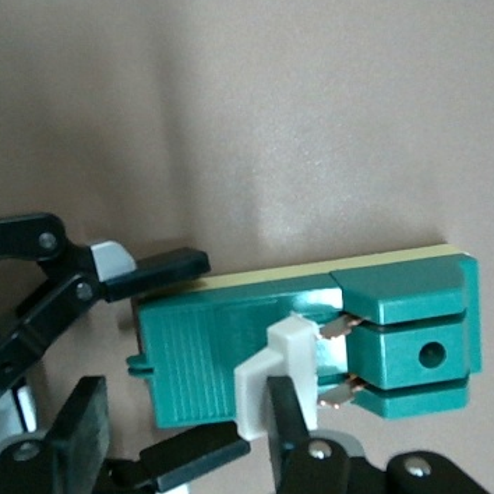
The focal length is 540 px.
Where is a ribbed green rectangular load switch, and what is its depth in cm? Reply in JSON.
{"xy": [413, 348], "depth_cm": 16.9}
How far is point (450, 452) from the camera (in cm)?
23.0
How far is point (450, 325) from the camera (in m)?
0.169
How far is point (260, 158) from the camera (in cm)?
20.5
